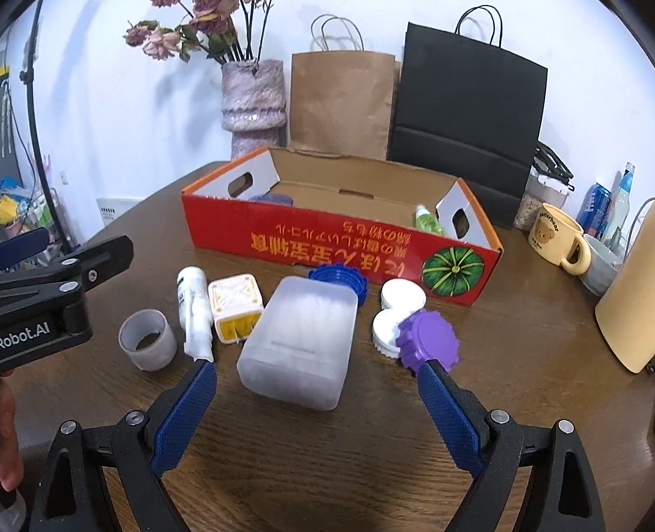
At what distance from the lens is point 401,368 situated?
185mm

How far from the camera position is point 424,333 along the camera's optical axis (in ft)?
0.57

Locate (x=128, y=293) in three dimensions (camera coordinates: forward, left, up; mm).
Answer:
(222, 206, -25)

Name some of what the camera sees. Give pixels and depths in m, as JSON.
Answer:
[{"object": "frosted bottle", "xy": [302, 341], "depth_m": 0.152}]

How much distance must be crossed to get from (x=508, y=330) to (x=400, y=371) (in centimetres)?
13.5

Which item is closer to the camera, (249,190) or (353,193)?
(249,190)

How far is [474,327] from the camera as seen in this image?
221 millimetres

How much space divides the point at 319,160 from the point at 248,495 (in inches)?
17.17

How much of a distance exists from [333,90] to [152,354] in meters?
0.49

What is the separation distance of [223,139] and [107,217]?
2.519 ft

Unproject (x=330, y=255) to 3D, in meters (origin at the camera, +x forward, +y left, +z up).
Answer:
(0.251, -0.003, 0.010)

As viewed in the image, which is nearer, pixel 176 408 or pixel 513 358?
pixel 176 408

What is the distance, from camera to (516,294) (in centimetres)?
26.5

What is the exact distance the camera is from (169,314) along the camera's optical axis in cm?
20.8

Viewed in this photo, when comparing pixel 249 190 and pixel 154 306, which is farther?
pixel 249 190

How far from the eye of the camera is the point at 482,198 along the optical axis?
403 mm

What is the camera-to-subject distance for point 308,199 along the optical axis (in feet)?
1.34

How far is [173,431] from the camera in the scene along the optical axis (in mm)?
62
